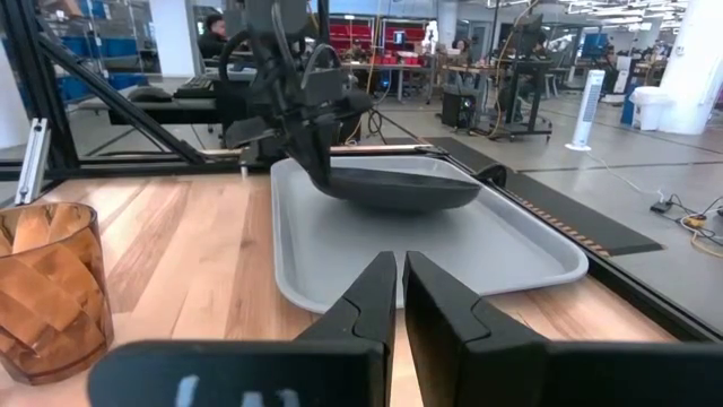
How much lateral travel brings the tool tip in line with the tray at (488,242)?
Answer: right by 14.2 cm
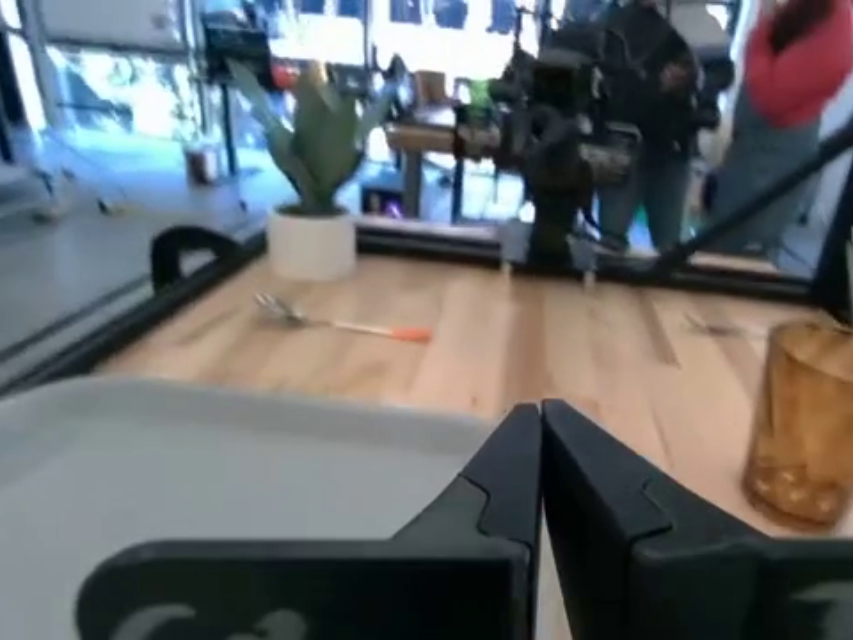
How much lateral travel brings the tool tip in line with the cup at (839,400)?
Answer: right by 18.7 cm
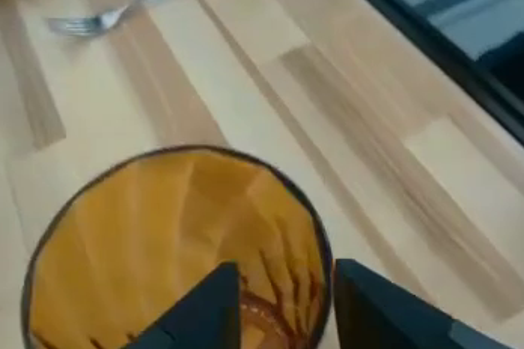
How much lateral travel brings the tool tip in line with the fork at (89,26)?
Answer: left by 12.6 cm
